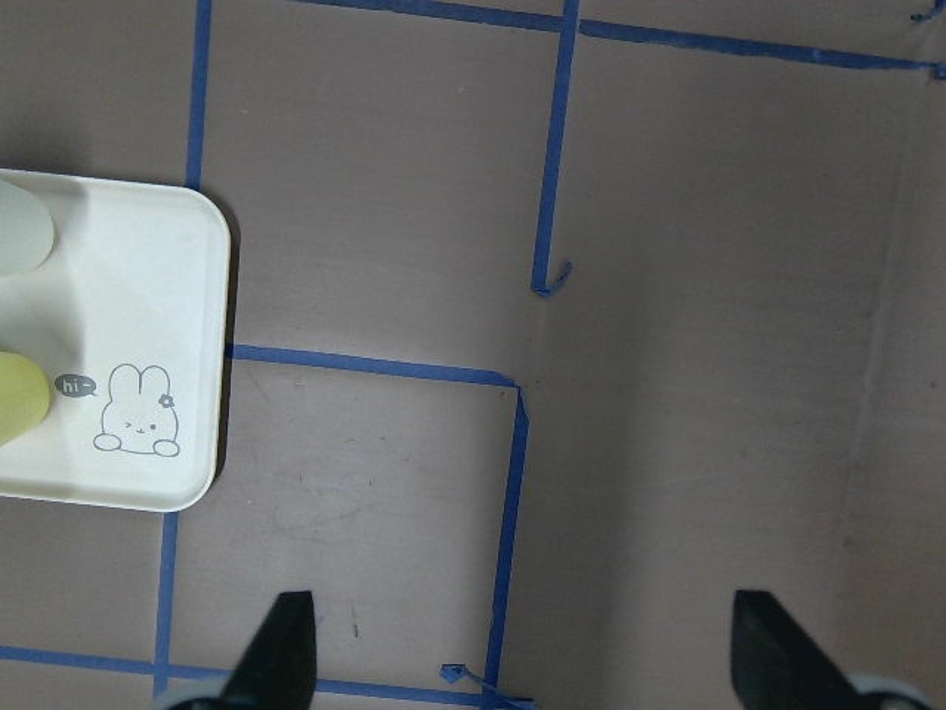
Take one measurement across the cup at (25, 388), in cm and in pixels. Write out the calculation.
Actual span ≈ 5.1 cm
Opposite edges: (25, 357), (25, 432)
Span in pixels = 432 − 357 = 75 px
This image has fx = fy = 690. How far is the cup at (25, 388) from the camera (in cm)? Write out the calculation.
Depth = focal length × actual span ÷ span in pixels = 690 × 5.1 ÷ 75 = 46.9 cm
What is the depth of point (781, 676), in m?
0.123
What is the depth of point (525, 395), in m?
0.481
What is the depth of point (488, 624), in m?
0.500
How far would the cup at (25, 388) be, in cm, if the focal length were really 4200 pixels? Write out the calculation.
Depth = focal length × actual span ÷ span in pixels = 4200 × 5.1 ÷ 75 = 285.6 cm
